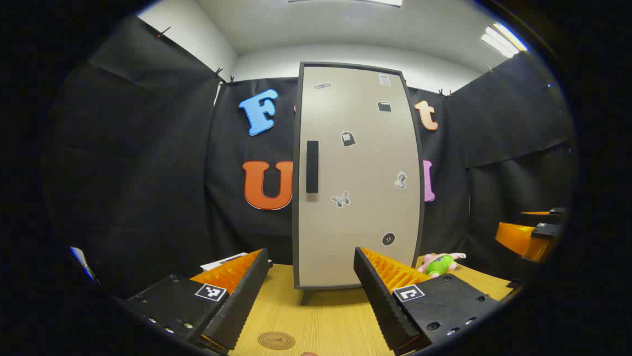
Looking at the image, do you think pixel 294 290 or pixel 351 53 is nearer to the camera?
pixel 294 290

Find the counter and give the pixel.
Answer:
(323, 325)

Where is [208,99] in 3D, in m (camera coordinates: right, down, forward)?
(-0.702, -0.574, 0.887)

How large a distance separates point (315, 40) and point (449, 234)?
2580 millimetres

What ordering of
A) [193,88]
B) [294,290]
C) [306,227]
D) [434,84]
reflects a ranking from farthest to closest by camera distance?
[434,84] > [193,88] > [294,290] > [306,227]

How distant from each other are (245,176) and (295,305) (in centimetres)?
75.0

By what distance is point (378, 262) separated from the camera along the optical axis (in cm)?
12.0

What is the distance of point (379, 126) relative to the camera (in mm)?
487

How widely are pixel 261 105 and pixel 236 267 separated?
1130 mm

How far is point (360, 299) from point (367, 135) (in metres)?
0.645

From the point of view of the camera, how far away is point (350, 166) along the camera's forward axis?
47.1 centimetres

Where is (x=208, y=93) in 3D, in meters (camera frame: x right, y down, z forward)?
(-0.713, -0.632, 0.880)

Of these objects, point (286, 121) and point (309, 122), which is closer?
point (309, 122)

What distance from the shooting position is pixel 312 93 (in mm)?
487

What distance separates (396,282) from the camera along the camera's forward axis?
86 millimetres

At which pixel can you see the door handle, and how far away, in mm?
(312, 167), 451 mm

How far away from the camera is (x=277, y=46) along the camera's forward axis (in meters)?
1.597

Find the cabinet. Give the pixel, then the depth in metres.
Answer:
(358,177), 0.469 metres

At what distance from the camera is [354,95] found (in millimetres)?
494

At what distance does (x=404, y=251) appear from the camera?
1.489 feet
